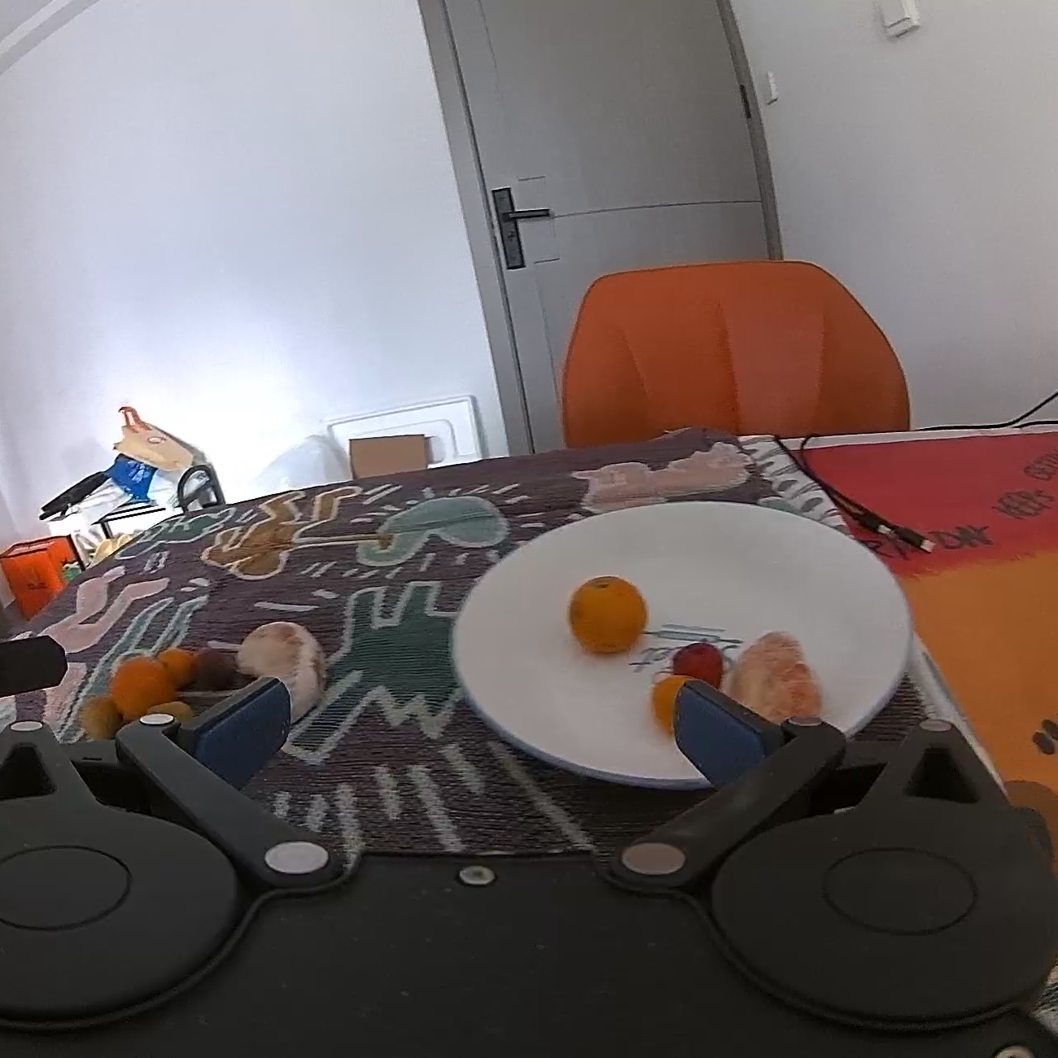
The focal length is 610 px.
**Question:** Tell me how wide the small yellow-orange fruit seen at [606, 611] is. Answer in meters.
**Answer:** About 0.037 m across.

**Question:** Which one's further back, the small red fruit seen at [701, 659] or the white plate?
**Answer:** I think the white plate.

